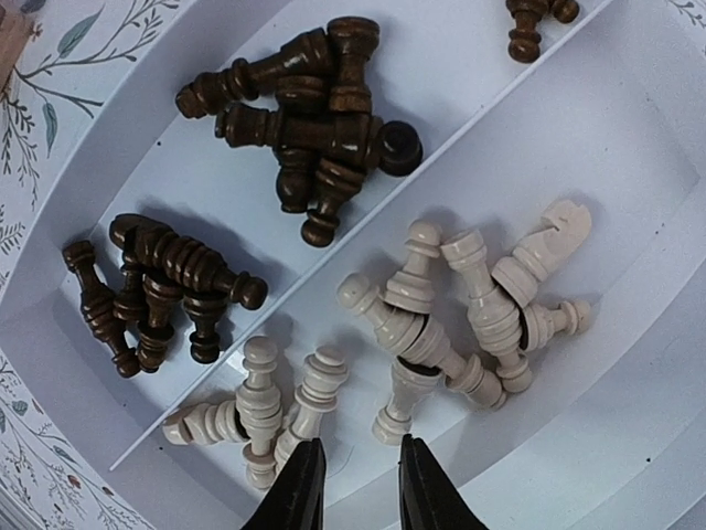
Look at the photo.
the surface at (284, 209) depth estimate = 11.5 cm.
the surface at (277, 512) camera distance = 6.0 cm.
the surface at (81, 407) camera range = 12.5 cm.
